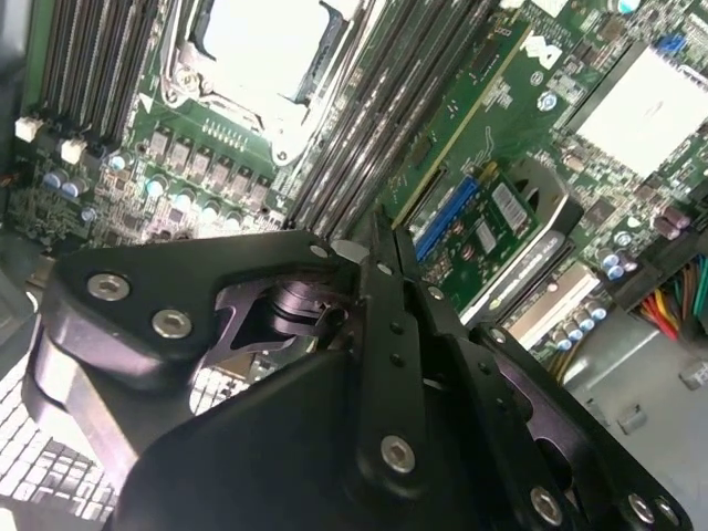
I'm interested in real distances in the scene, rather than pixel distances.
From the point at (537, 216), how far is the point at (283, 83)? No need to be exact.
about 118 mm
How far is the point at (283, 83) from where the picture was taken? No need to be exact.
about 189 mm
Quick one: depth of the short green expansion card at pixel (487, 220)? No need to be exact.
about 184 mm
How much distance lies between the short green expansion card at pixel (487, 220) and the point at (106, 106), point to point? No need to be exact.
about 182 mm
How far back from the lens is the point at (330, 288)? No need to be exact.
about 122 mm
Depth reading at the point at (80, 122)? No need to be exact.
about 204 mm
